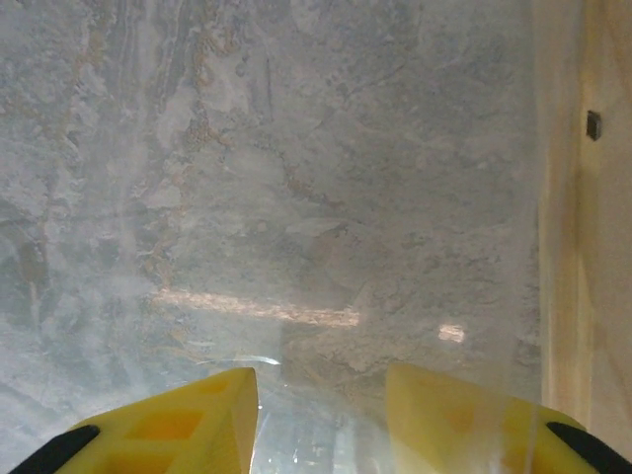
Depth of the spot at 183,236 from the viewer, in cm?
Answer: 11.1 centimetres
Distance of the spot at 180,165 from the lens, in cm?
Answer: 10.2 centimetres
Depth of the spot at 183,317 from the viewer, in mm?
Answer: 123 millimetres
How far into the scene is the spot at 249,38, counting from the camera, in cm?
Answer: 8.6 centimetres
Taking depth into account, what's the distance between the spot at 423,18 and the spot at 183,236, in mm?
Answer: 82 millimetres
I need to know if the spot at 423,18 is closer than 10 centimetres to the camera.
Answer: yes
